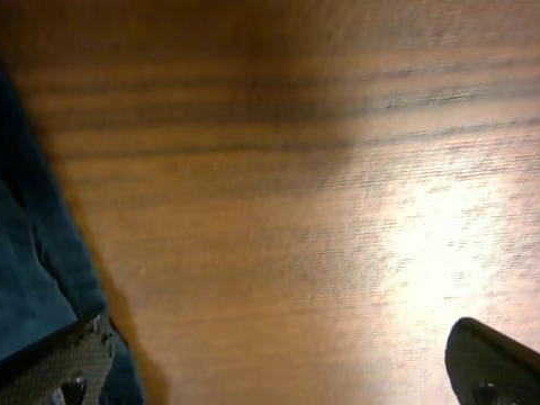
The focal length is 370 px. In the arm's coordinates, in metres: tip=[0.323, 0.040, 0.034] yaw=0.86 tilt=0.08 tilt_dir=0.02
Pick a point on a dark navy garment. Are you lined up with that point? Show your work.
Dark navy garment: pixel (9, 281)
Spot straight below the gripper: (271, 237)
Gap right in the picture ≈ -0.101 m
Gap up in the picture ≈ -0.018 m
Picture right, in the arm's axes = (cos(yaw), sin(yaw)) = (cos(0.86), sin(0.86)) = (0.652, 0.758)
Picture up, in the arm's axes = (-sin(yaw), cos(yaw)) = (-0.758, 0.652)
Move = gap right * picture right + gap up * picture up = -0.101 * (0.652, 0.758) + (-0.018) * (-0.758, 0.652) = (-0.052, -0.088) m
Goal = tip + move = (0.323, 0.040) + (-0.052, -0.088) = (0.271, -0.048) m
Distance to move = sqrt((-0.052)^2 + (-0.088)^2) = 0.102 m
Lined up (within 0.02 m)? 0.102 >= 0.02, so no
